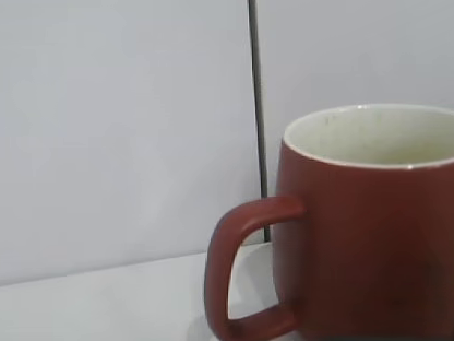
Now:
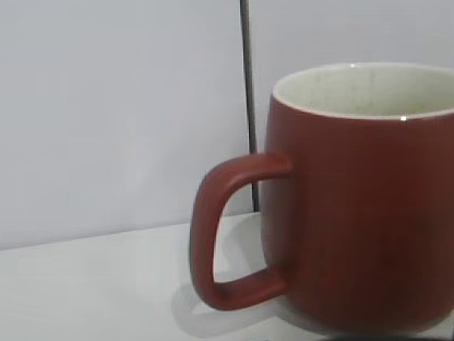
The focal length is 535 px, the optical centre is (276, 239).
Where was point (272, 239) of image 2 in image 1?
[283, 276]
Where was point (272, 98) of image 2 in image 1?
[283, 144]
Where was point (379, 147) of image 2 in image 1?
[386, 193]
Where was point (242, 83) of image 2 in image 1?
[254, 121]
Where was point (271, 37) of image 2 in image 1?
[281, 78]
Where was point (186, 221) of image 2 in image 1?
[199, 253]
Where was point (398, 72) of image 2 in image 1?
[404, 114]
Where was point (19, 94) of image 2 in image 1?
[41, 134]
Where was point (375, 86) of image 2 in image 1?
[382, 127]
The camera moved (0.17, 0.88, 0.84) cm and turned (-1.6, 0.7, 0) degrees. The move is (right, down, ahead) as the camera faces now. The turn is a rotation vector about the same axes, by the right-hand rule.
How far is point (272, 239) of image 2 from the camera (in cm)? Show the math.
Match in image 1: (283, 276)
Lens distortion: small
Corrected for the turn = (283, 276) rotated by (1.6, -0.7, 0) degrees = (276, 261)
Shift in y = 261 - 239 = 22 px
Pixels from centre = 261 - 239 = 22 px
Depth = (focal length * move down - pixels from centre * move ahead) / shift = (535 * 0.88 - 22 * 0.84) / 22 = (470.8 - 18.48) / 22 = 452.32 / 22 = 20.6 cm
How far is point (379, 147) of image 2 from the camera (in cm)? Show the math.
Match in image 1: (386, 193)
Lens distortion: small
Corrected for the turn = (386, 193) rotated by (1.6, -0.7, 0) degrees = (380, 178)
Shift in y = 178 - 147 = 31 px
Pixels from centre = 178 - 239 = -61 px
Depth = (focal length * move down - pixels from centre * move ahead) / shift = (535 * 0.88 - (-61) * 0.84) / 31 = (470.8 - (-51.24)) / 31 = 522.04 / 31 = 16.8 cm
